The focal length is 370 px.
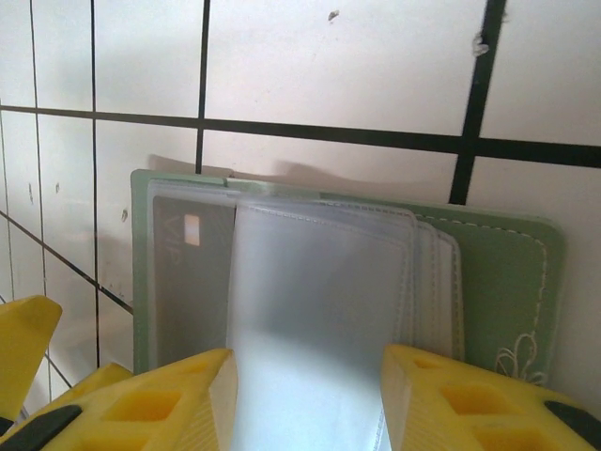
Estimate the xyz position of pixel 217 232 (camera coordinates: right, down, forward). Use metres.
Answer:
(-0.030, 0.001, 0.132)

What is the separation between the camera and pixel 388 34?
91 mm

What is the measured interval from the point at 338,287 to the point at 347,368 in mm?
22

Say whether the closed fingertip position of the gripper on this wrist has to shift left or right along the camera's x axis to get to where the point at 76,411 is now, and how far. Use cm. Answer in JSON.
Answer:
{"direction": "left", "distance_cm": 4.0}

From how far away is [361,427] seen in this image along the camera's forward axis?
100 millimetres

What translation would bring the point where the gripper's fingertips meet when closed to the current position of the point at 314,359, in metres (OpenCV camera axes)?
(0.002, 0.002, 0.012)

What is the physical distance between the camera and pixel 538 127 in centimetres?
7.3

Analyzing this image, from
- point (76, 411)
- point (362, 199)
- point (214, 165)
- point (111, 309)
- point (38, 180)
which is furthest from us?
point (38, 180)

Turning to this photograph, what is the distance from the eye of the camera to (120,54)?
17.8cm

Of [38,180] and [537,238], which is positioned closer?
[537,238]

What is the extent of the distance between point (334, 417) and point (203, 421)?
1.96 inches

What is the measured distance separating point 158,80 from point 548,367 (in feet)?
0.549

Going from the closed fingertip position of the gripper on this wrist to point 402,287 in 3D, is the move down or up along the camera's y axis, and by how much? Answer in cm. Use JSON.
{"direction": "up", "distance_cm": 2.1}

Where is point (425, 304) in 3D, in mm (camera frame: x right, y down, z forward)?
(29, 18, 86)

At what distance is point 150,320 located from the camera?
170mm

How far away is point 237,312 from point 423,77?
86 mm

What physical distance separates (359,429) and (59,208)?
248mm

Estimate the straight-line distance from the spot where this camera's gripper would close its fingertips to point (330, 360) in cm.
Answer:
1.1

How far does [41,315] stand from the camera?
7.56 inches

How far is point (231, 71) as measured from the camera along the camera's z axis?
0.128 metres

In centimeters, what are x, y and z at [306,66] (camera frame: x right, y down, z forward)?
(0.2, -4.8, 10.8)

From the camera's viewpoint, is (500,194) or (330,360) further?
(330,360)

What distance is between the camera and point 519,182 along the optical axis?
0.076m

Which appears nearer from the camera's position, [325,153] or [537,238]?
[537,238]

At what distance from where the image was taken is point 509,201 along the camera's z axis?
0.078 m

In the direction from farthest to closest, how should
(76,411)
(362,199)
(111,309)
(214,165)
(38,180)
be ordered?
(38,180)
(111,309)
(214,165)
(362,199)
(76,411)

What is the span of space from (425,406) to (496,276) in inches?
1.32
